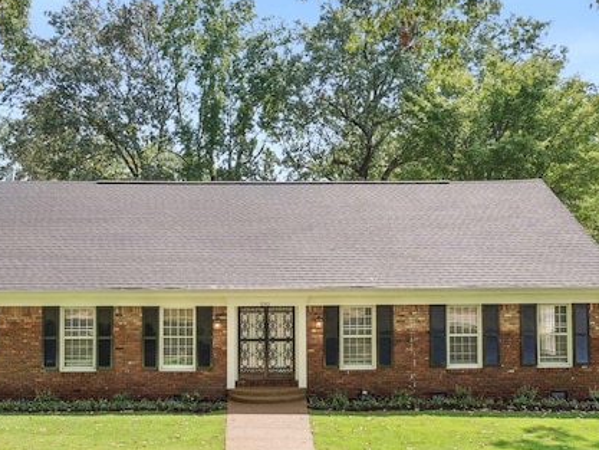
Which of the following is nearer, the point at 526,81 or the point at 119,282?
the point at 119,282

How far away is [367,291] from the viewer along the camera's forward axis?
54.0 feet

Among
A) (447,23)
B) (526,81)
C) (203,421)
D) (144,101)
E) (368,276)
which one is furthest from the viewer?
(144,101)

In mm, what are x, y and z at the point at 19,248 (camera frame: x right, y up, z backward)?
(-7207, -589, -17456)

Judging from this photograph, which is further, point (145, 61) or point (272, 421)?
point (145, 61)

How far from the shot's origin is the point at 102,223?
18927 millimetres

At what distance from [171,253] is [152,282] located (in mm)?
1457

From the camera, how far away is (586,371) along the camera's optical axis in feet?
55.6

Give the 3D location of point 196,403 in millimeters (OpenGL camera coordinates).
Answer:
(-2380, -4096, -15755)

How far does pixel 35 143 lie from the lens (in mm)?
33164

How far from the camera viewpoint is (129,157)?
35.0m

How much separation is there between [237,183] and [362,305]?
7019 millimetres

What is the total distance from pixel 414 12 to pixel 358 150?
25.7m

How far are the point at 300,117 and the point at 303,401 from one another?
21071 mm

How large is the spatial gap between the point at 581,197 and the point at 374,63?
11617mm

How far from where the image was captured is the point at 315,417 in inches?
569

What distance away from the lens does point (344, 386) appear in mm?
16474

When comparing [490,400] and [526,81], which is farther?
[526,81]

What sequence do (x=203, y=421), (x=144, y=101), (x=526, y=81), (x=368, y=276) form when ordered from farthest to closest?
1. (x=144, y=101)
2. (x=526, y=81)
3. (x=368, y=276)
4. (x=203, y=421)

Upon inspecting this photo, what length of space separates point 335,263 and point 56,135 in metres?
20.6

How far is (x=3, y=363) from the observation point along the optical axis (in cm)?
1586

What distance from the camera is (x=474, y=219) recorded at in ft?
65.3

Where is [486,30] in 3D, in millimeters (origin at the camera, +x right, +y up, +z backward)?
(8894, 9264, -34071)
